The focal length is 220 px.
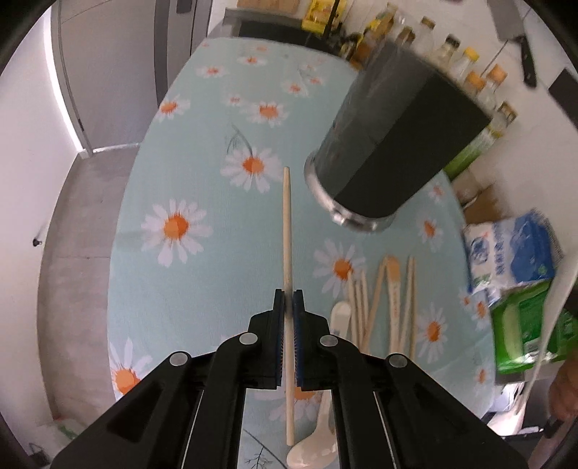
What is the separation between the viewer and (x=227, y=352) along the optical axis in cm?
7.0

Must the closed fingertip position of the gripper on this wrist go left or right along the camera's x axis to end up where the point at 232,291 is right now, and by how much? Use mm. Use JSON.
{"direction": "left", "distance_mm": 44}

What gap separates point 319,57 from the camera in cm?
43.5

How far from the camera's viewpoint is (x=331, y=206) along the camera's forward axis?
212 millimetres

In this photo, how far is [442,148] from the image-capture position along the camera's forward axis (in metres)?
0.12

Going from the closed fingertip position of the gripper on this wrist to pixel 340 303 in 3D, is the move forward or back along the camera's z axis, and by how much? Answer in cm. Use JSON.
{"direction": "forward", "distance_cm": 4.4}

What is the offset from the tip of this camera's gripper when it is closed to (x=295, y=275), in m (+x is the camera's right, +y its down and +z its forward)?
(0.004, -0.007, 0.050)

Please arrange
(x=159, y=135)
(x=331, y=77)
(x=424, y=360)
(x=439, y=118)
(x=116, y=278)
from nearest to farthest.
(x=439, y=118), (x=116, y=278), (x=424, y=360), (x=159, y=135), (x=331, y=77)

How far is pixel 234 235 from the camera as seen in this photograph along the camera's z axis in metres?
0.18

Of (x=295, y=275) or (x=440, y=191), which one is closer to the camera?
(x=295, y=275)

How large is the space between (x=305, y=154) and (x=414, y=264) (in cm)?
17.6

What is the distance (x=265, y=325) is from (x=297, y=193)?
0.500 feet

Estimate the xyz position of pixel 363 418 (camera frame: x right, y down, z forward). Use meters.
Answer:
(0.019, 0.047, 0.043)

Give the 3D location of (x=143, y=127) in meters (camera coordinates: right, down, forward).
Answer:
(-0.928, -0.721, 1.040)

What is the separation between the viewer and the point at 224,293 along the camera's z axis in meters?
0.16

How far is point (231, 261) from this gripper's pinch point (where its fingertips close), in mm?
64

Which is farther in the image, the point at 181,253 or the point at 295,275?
the point at 295,275

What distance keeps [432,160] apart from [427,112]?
43 mm

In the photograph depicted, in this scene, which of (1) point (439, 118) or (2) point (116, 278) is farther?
(2) point (116, 278)

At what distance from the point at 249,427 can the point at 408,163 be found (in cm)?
22.9

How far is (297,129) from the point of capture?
26.0 cm

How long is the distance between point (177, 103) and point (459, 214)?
0.46m

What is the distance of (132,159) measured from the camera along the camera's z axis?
1129mm

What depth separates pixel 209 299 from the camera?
0.504ft

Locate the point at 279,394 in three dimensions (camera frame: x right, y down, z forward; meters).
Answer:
(-0.009, 0.113, 0.137)

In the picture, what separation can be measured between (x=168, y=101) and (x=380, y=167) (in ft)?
0.92

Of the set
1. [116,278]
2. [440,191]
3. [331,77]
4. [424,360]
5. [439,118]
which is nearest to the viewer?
[439,118]
